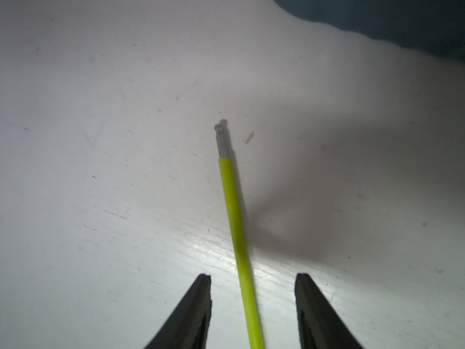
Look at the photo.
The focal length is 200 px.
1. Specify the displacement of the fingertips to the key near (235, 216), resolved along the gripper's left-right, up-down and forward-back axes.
left 0.011 metres / up 0.012 metres / forward 0.033 metres
